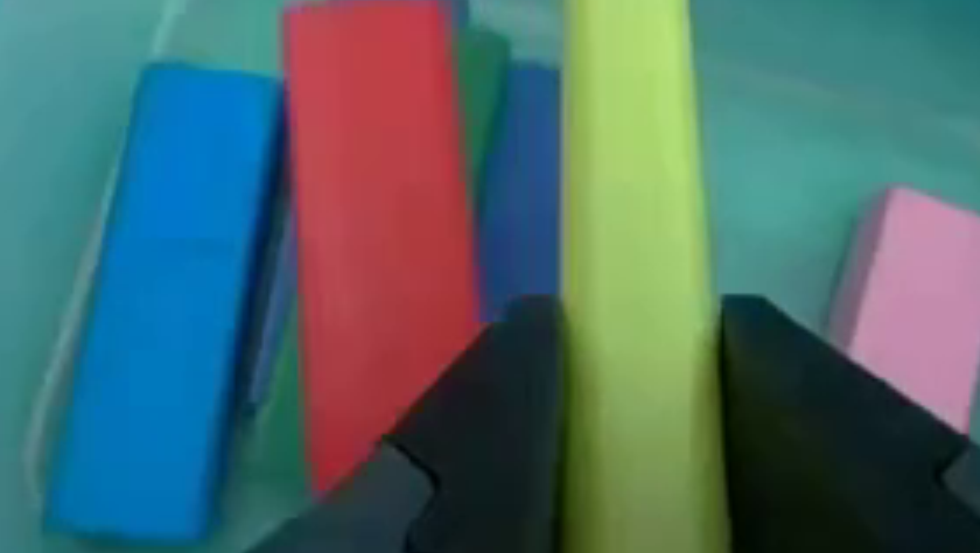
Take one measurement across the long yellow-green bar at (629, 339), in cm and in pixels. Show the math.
True size ≈ 1.3 cm
Edge pixels: (565, 340), (716, 338)
Size in the image = √((716 - 565)² + (340 - 338)²) = 151 px
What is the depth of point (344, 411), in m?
0.156
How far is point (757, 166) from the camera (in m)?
0.219
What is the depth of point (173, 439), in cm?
17.6
